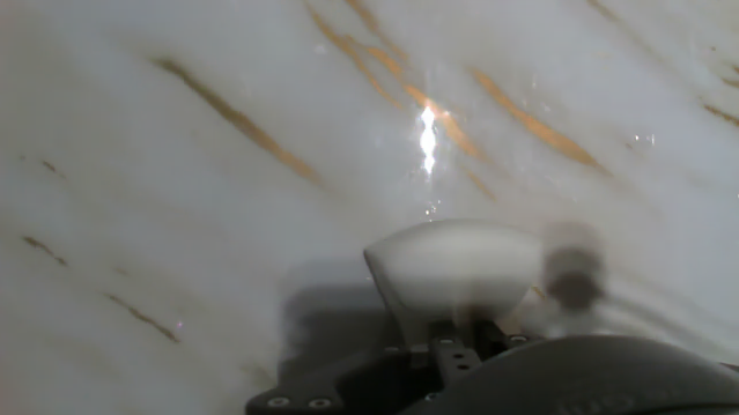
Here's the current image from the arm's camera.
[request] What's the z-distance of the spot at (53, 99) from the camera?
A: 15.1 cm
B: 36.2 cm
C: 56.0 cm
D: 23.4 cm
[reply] D
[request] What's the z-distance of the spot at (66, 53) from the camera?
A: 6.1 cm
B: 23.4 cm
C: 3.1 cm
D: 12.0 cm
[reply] B
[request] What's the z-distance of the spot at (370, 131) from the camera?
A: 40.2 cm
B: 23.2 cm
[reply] B
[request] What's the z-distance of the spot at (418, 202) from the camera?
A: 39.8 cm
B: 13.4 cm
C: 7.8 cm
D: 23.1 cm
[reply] D
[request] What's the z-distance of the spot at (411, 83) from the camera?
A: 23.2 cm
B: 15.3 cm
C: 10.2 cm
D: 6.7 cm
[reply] A
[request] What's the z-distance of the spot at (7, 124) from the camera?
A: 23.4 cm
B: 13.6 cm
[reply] A
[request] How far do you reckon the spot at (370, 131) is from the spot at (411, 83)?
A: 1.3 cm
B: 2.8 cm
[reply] B
